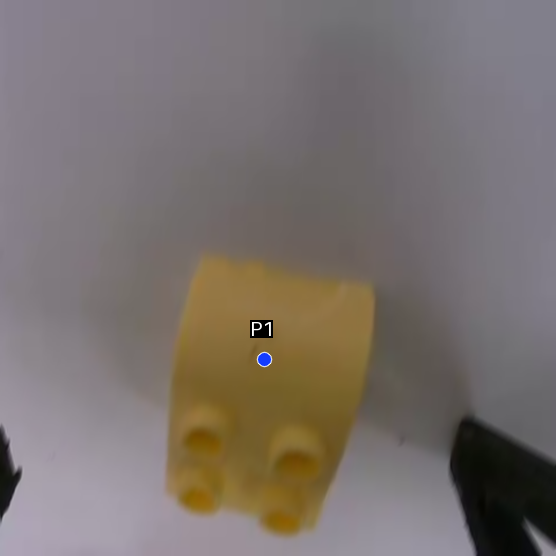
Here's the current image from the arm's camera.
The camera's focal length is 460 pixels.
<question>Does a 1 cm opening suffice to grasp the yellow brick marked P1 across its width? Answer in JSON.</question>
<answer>{"estimate": false}</answer>
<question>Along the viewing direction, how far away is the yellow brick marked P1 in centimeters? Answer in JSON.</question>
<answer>{"estimate_cm": 7.5}</answer>
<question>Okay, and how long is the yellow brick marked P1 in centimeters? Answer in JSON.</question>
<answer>{"estimate_cm": 4.9}</answer>
